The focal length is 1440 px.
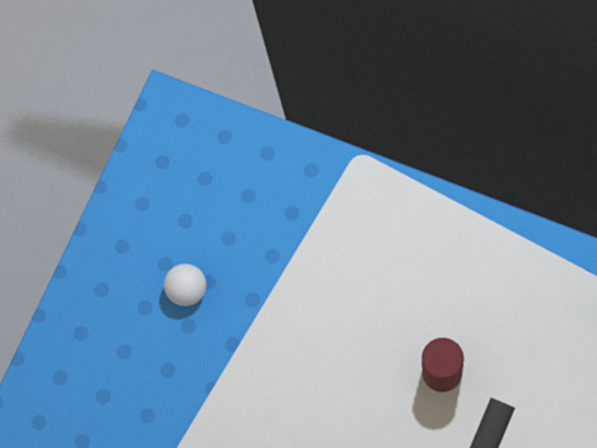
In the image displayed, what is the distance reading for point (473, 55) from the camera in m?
1.61

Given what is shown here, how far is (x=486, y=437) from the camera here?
117.7cm

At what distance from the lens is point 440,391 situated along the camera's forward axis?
132.7 centimetres

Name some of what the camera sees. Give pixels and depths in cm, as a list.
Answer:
- cylinder (442,364): 126.7 cm
- ball (185,284): 134.4 cm

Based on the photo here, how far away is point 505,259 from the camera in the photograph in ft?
4.46

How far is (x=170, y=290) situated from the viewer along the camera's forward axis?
135.0cm

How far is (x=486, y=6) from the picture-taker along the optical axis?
1.48m
